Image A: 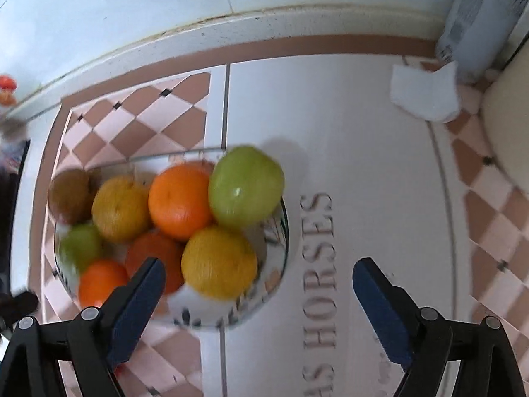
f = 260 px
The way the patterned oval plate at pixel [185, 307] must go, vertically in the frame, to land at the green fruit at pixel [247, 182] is up.
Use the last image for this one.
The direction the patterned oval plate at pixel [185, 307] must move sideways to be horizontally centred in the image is right.
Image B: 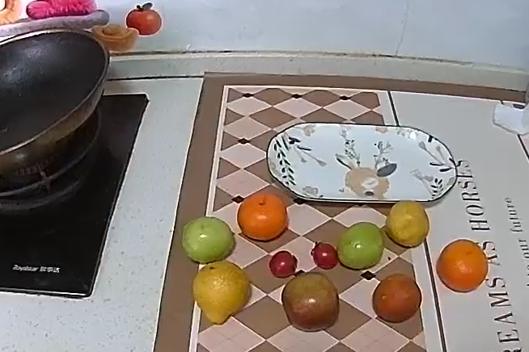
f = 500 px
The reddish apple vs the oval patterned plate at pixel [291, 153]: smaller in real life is the reddish apple.
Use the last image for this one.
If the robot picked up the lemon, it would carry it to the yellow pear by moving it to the left in the frame.
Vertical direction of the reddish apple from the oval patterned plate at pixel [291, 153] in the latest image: down
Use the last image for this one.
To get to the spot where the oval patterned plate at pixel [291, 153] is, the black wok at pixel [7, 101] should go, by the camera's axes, 45.2 cm right, 9.4 cm down and 0.6 cm forward.
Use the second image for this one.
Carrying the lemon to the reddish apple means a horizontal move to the left in the frame.
